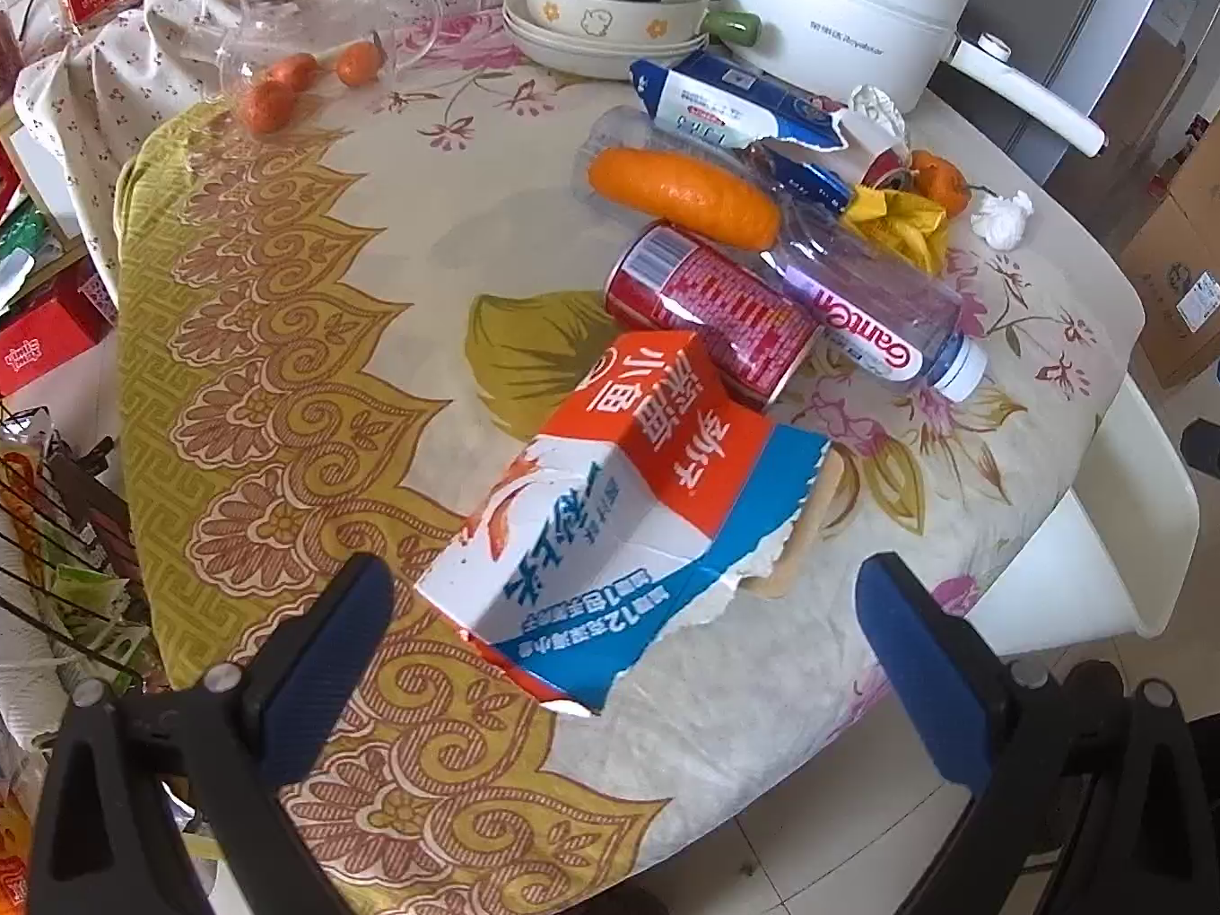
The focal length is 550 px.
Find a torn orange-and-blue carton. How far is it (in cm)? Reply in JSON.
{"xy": [621, 503], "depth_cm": 17.1}
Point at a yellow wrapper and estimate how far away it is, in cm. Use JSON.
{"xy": [903, 221], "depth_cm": 26.5}
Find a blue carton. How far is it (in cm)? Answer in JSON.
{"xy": [728, 100], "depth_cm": 24.3}
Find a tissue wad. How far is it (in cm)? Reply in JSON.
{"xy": [1002, 216], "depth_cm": 32.8}
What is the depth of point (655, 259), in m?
0.219
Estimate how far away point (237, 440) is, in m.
0.201
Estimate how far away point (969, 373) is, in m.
0.225
